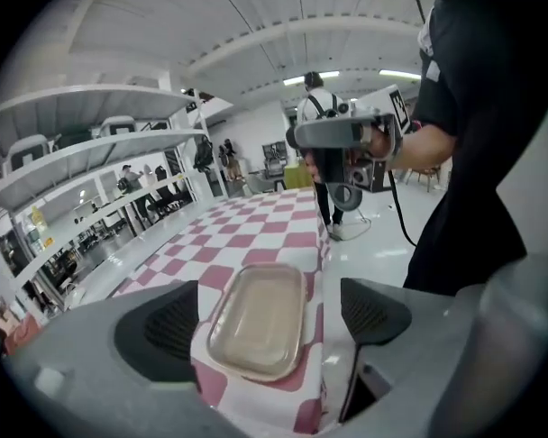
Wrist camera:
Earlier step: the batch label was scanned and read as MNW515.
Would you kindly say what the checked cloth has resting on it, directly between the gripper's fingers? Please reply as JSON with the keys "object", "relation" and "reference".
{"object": "shallow rectangular container", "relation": "on", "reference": "checked cloth"}
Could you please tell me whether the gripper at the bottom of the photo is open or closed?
The gripper is open.
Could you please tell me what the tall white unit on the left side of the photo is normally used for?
Storing things on shelves
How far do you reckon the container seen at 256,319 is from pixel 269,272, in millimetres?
82
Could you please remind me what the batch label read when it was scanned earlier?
MNW515
